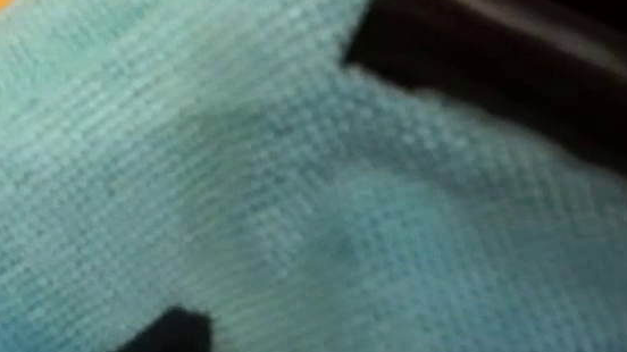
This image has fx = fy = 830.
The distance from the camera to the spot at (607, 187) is 0.12 m.
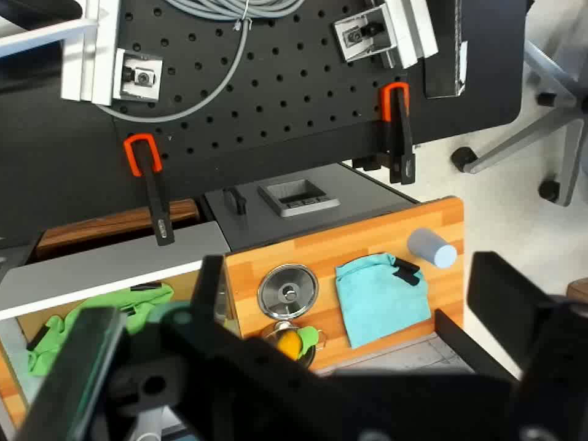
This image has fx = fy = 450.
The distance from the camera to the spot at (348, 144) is 0.51 m.
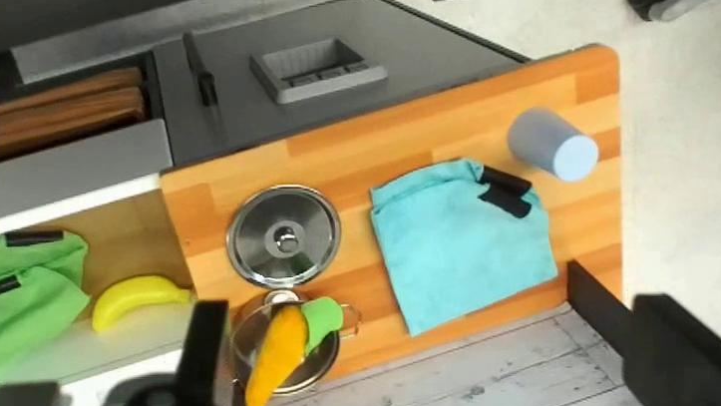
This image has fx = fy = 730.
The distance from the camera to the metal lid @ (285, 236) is 0.62 m.
